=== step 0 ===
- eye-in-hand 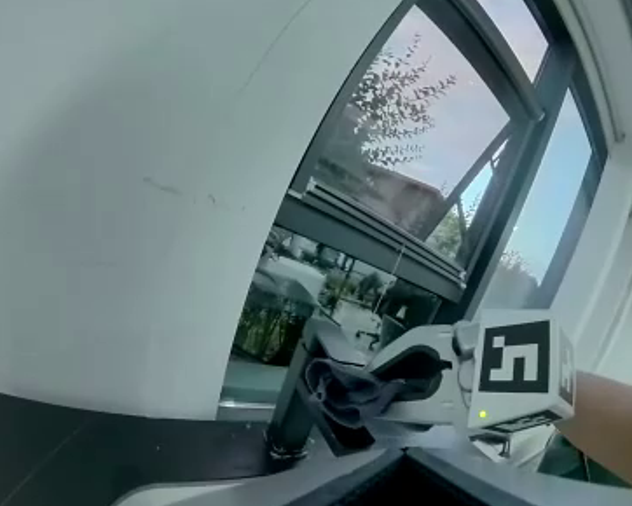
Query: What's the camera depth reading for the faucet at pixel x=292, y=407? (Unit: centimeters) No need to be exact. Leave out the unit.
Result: 29
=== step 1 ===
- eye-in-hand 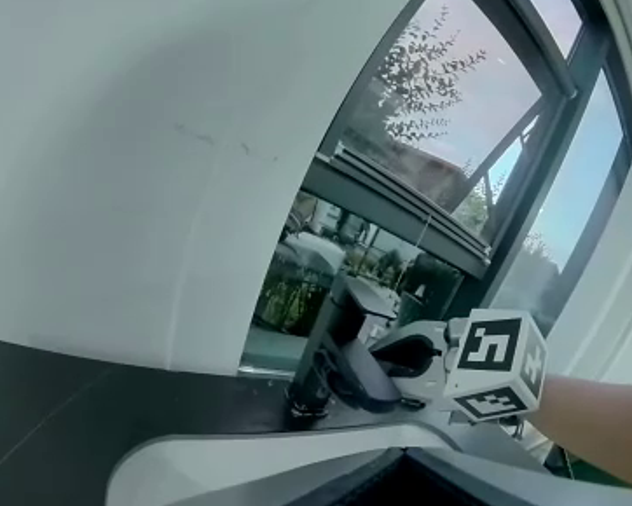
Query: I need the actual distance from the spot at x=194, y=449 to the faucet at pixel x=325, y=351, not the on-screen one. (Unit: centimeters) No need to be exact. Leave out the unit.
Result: 17
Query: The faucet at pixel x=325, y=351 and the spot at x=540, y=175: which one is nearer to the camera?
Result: faucet at pixel x=325, y=351
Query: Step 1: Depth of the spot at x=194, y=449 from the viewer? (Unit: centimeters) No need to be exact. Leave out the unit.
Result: 23
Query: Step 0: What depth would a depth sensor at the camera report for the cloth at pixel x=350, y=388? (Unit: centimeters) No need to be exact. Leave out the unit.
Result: 22
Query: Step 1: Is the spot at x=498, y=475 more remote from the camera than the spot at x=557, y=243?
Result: No
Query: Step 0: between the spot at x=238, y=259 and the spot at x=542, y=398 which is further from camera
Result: spot at x=238, y=259
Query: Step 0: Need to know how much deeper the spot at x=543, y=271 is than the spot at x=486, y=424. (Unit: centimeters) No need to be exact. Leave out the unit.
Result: 112
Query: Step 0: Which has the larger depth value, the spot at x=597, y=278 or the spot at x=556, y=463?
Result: spot at x=597, y=278
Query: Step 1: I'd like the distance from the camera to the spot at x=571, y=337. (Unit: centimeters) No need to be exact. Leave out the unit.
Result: 97
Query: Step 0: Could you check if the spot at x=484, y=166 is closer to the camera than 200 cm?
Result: Yes
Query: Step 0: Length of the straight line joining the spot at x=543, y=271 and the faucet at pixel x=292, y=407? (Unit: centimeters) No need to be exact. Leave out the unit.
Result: 171
